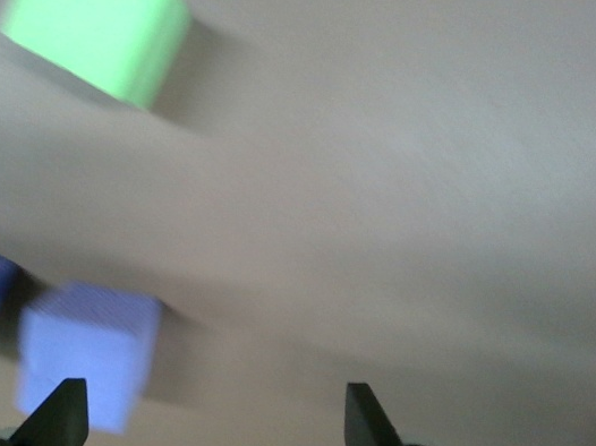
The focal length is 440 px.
Operator: What translation, sideways and vertical only, points the jaws at the green block (inches)? A rough figure will do.
Robot: left by 2 inches and up by 6 inches
Operator: I need the approach-axis distance from the fingertips to the green block. Report lengths in inches. A rough figure will do.
Robot: 2 inches
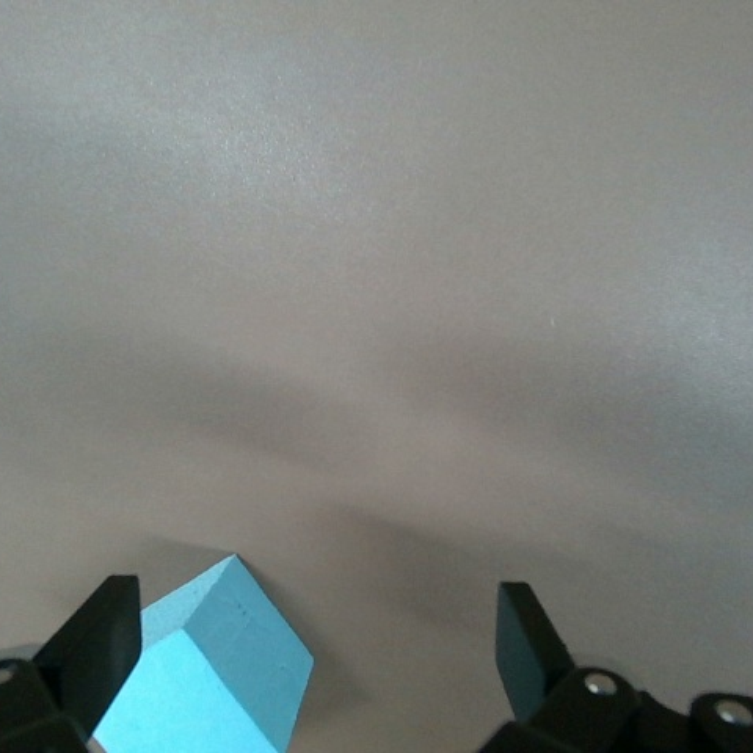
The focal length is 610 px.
Operator: What translation, sideways and vertical only, points the jaws at the light blue block at x=218, y=681 (inches)? A rough figure will do.
Robot: left by 2 inches and down by 2 inches
Operator: I need the approach-axis distance from the fingertips to the light blue block at x=218, y=681. Report lengths in inches. A rough figure will do.
Robot: 2 inches
